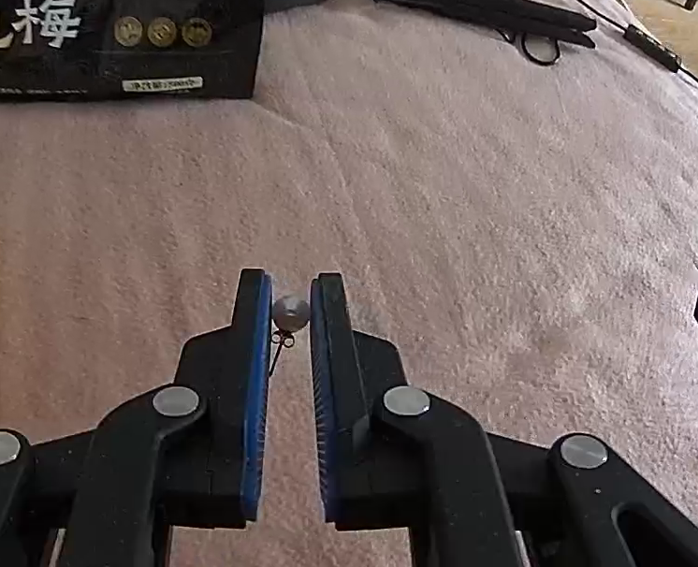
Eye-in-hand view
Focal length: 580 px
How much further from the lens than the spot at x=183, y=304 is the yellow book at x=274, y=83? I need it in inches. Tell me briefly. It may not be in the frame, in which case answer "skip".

skip

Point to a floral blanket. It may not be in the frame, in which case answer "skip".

skip

Is the camera closer to the spot at x=444, y=51 than to the pink blanket at x=472, y=208? Yes or no? It may not be in the frame, in which case answer "skip".

No

